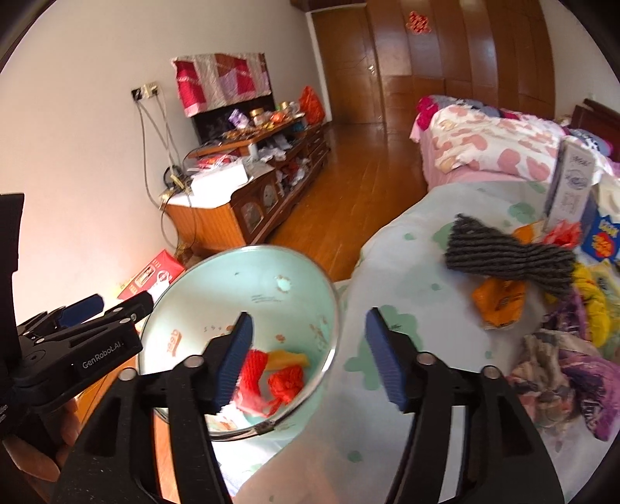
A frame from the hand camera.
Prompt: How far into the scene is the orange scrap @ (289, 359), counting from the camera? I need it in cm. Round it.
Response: 37 centimetres.

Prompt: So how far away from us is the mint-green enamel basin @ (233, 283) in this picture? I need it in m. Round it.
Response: 0.32 metres.

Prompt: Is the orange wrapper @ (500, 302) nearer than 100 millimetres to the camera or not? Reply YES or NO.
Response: NO.

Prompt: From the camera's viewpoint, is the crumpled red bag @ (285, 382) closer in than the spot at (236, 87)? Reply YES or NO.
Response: YES.

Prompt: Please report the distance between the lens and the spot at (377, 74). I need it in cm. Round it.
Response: 263 centimetres.

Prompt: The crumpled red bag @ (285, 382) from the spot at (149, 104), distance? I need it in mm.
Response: 1384 millimetres.

